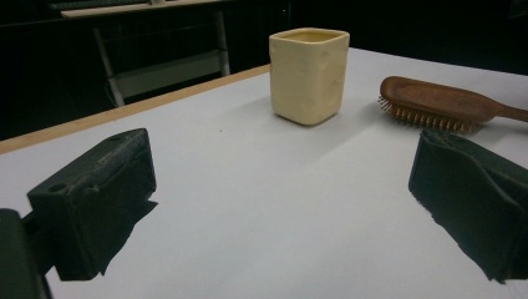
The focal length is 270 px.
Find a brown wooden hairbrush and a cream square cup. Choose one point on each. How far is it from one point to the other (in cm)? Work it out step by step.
Brown wooden hairbrush: pixel (441, 107), depth ≈ 31.9 cm
Cream square cup: pixel (309, 50), depth ≈ 30.7 cm
Offset in the image plane ≈ 17.1 cm
Depth offset = 31.9 − 30.7 = 1.2 cm
Distance = √(offset in the image plane² + depth offset²) = √(17.1² + 1.2²) = 17.1 cm
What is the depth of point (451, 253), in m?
0.20
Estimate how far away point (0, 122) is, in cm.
135.7
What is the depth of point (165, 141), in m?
0.35
